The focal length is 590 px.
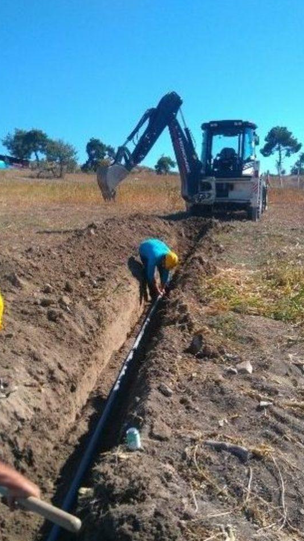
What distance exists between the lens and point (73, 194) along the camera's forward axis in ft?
92.4

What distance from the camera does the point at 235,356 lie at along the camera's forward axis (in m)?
6.62

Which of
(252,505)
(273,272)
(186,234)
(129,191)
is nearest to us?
(252,505)

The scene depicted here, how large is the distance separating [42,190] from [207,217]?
12.9 m

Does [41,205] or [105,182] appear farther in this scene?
[41,205]

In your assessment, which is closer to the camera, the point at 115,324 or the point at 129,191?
the point at 115,324

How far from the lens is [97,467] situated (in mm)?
4423

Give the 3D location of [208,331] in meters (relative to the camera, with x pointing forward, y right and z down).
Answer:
(7.32, 0.69, 0.75)

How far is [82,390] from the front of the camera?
6.97 metres

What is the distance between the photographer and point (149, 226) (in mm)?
15447

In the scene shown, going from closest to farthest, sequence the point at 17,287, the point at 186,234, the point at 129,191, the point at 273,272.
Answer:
1. the point at 17,287
2. the point at 273,272
3. the point at 186,234
4. the point at 129,191

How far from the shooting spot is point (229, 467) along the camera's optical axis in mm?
4447

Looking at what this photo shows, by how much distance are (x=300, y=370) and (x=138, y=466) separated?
2.79 meters

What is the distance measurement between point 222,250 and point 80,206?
42.5 ft

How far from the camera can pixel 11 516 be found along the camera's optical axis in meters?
4.73

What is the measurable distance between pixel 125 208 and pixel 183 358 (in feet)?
64.3

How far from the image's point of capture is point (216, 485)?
4215 mm

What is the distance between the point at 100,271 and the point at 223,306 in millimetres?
2802

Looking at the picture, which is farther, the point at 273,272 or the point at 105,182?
the point at 105,182

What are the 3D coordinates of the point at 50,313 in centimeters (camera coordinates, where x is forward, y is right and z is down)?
(767, -132, 55)

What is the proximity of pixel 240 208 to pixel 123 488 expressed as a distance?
1638 cm

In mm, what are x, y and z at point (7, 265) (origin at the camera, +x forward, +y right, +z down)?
(8786, -2143, -67)

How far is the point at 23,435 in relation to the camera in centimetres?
537
